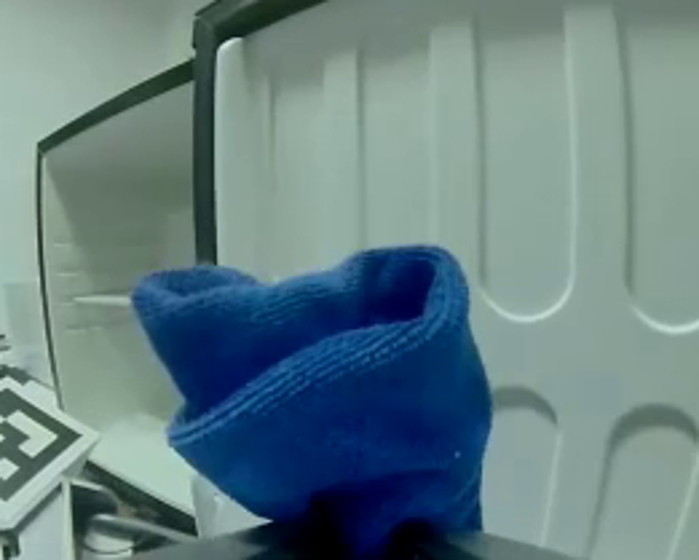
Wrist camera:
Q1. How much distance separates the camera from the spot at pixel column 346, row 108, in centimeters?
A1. The spot at pixel column 346, row 108 sits about 20.1 centimeters away.

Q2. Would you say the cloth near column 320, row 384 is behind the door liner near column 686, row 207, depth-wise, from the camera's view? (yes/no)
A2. No

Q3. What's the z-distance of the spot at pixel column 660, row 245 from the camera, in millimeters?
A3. The camera is 127 millimeters from the spot at pixel column 660, row 245.

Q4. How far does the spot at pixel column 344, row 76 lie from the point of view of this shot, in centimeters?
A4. Looks like 20.0 centimeters.

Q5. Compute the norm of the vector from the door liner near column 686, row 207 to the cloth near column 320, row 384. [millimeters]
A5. About 144 millimeters.

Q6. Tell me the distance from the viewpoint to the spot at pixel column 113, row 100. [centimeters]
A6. Close to 38.2 centimeters.

